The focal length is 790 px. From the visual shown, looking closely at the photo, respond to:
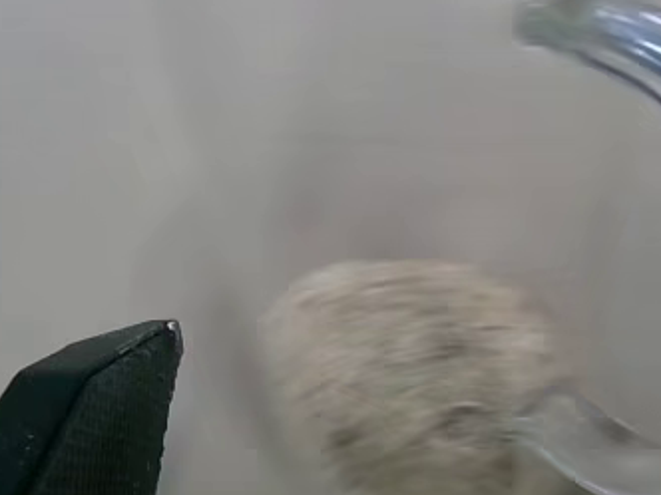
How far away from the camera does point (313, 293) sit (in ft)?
0.441

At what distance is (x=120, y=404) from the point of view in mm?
80

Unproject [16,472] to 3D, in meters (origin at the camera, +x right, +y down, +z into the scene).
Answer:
(-0.025, 0.018, 0.064)

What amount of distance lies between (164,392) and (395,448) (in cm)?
4.0

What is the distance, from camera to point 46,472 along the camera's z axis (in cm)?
6.5

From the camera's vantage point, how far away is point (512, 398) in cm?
11.7

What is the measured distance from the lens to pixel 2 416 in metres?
0.071

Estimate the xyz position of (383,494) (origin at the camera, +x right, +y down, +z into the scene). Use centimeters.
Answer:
(0.8, 3.8, 12.0)

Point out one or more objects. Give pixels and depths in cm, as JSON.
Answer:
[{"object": "little oatmeal", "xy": [413, 390], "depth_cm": 11.9}]

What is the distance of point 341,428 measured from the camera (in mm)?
121

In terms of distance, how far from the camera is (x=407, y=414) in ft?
0.387

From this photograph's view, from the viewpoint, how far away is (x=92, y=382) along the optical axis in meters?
0.075
